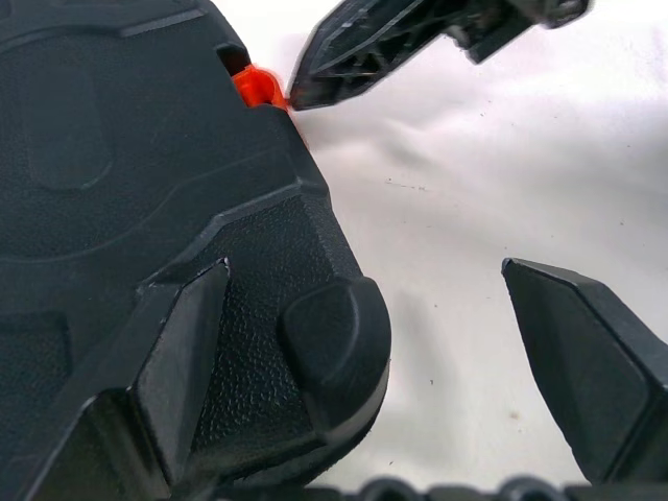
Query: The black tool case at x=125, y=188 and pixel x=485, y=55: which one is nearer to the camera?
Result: the black tool case at x=125, y=188
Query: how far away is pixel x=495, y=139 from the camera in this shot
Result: roughly 7.8 inches
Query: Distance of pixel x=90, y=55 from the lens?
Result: roughly 5.9 inches
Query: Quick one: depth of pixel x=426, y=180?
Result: roughly 7.3 inches
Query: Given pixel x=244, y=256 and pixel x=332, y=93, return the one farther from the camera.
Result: pixel x=332, y=93
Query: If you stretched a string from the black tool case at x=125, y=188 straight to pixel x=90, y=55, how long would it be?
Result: roughly 2.7 inches
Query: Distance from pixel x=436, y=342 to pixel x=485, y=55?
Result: roughly 4.6 inches
